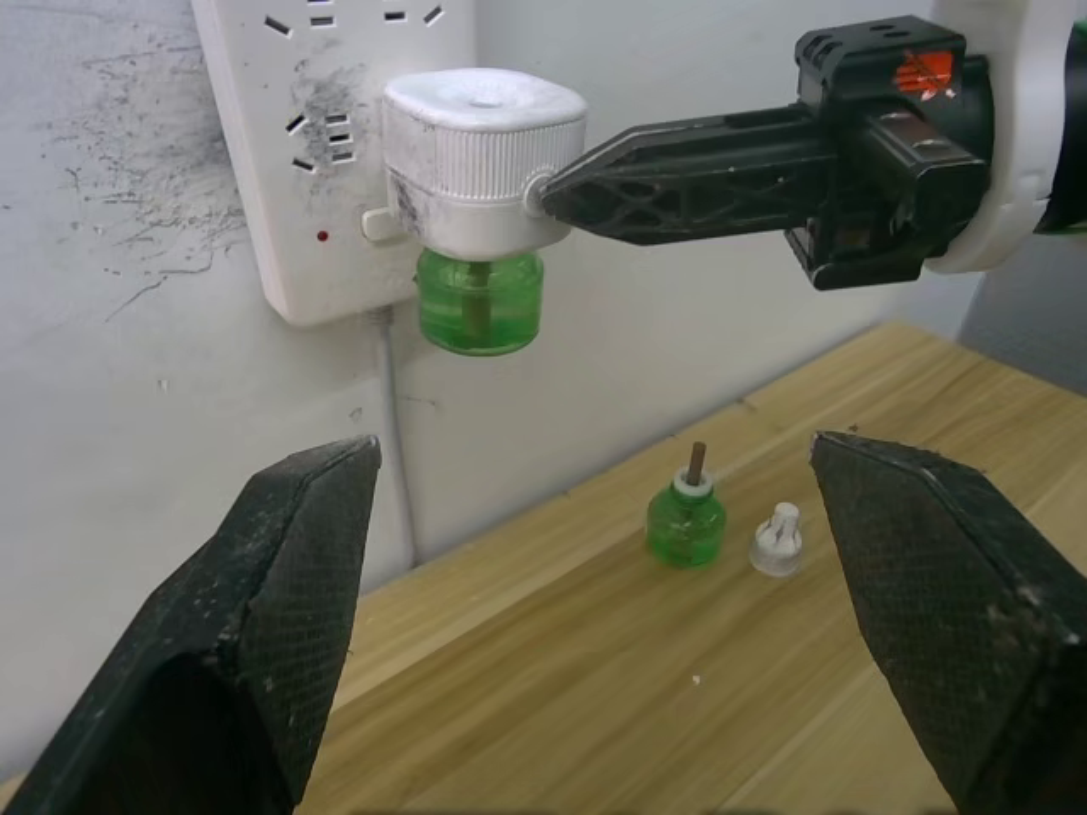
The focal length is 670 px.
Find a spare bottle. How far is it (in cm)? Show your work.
Location: (688, 515)
Edges: (649, 505), (722, 505)
Apparent size = 722 − 649 = 73 px
True size ≈ 4.1 cm
Depth = focal length × true size / apparent size = 670 × 4.1 / 73 = 37.6 cm
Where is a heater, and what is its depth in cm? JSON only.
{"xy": [479, 151], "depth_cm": 17.6}
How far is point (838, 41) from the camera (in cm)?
14.7
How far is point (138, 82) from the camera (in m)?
0.20
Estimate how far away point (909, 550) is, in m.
0.08
